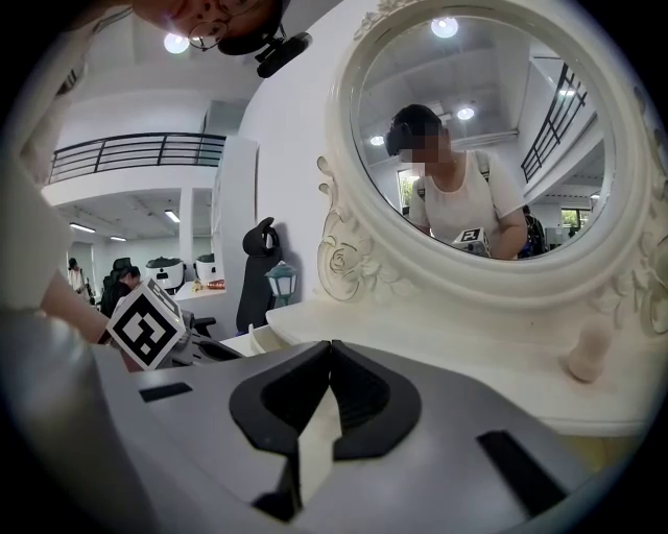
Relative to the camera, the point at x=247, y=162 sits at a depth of 983 millimetres.
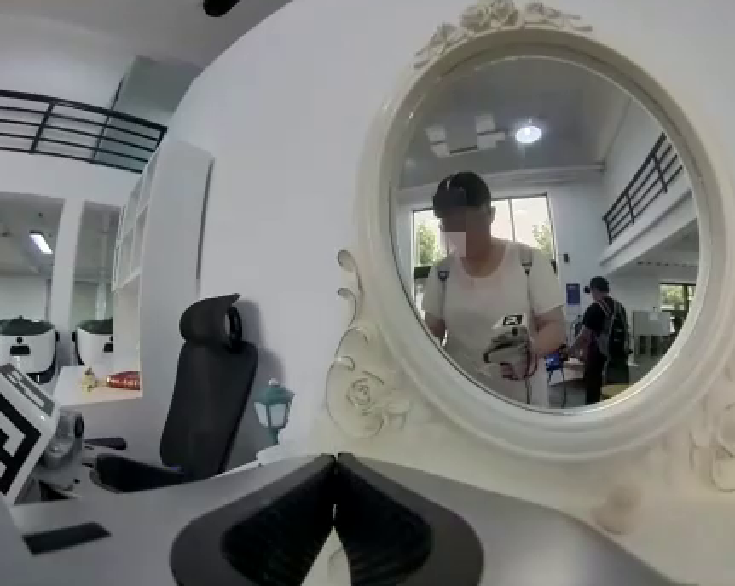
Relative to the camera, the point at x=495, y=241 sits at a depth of 356 millimetres.
